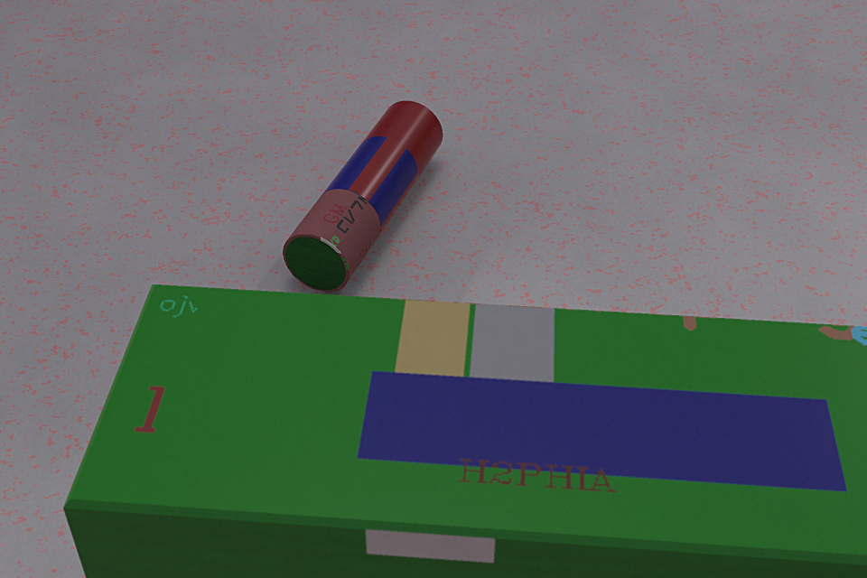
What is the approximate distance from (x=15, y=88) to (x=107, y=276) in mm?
101

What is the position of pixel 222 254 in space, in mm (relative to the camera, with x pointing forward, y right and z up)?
(310, -55, 9)

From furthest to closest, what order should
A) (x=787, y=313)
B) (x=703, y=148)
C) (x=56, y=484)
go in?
(x=703, y=148), (x=787, y=313), (x=56, y=484)

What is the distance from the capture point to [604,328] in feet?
0.542

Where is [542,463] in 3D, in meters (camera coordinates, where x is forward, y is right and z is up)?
(0.147, 0.014, -0.022)

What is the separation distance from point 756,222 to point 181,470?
216 mm

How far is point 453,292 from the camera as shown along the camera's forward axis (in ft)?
0.982

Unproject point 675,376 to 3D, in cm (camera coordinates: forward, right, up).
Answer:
(15.8, 3.2, -1.2)

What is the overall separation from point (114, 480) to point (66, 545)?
0.350 ft

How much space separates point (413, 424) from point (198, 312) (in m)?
0.037

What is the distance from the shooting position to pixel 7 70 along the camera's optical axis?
1.241 ft

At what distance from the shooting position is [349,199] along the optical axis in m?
0.298

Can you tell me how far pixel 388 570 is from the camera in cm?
14.5

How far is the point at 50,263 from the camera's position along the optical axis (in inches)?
12.10

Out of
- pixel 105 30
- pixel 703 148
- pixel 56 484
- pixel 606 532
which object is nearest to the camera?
pixel 606 532

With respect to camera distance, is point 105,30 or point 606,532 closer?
point 606,532

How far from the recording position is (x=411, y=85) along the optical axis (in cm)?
37.3

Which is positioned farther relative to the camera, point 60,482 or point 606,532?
point 60,482

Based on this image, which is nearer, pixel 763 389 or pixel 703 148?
pixel 763 389

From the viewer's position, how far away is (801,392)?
15.6 cm

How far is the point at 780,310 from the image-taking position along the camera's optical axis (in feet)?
0.967

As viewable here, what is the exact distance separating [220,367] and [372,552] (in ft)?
0.112
